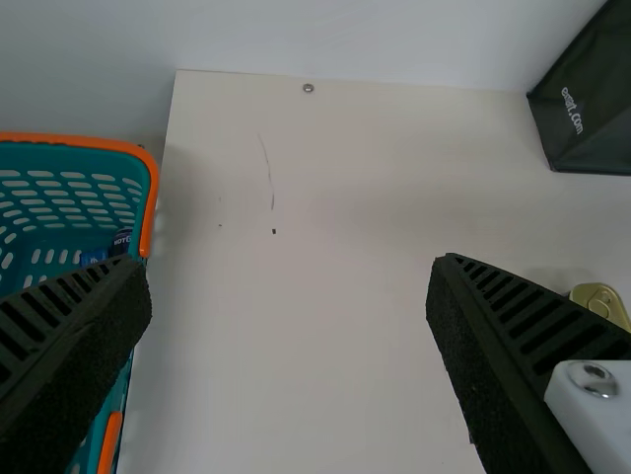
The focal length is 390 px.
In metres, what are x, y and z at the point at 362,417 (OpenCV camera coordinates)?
(0.043, 0.172, 0.353)

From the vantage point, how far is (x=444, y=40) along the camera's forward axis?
465mm

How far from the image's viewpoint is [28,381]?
6.8cm

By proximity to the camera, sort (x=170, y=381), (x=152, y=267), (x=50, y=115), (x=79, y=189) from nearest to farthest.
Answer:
1. (x=170, y=381)
2. (x=152, y=267)
3. (x=79, y=189)
4. (x=50, y=115)

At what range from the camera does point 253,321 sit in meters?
0.378

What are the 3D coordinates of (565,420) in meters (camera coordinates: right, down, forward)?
(0.040, 0.030, 0.061)

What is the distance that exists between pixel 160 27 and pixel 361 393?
450 mm

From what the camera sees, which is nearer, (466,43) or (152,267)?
(152,267)

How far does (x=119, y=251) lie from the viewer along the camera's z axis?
47.8cm

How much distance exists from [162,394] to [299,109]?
0.355m

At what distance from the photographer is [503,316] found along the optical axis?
8.5 centimetres

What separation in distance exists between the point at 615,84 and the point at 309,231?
348mm

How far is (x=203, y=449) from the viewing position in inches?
12.96

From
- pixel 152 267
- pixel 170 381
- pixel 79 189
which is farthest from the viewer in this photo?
pixel 79 189

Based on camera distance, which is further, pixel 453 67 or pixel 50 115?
pixel 50 115

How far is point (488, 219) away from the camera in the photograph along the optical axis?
45.4cm

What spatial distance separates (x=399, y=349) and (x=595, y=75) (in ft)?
1.185

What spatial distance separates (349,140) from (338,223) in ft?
0.379

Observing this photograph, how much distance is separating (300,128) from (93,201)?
10.65 inches

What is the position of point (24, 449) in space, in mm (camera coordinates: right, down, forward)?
(-49, 37, 64)

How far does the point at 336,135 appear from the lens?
1.572ft

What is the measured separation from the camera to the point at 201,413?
1.116 ft

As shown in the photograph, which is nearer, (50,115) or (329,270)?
(329,270)
